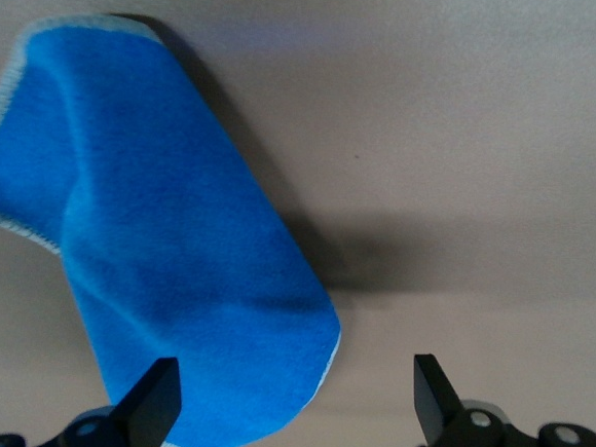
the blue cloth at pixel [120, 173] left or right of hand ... left
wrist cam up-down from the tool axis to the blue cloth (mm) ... 77 up
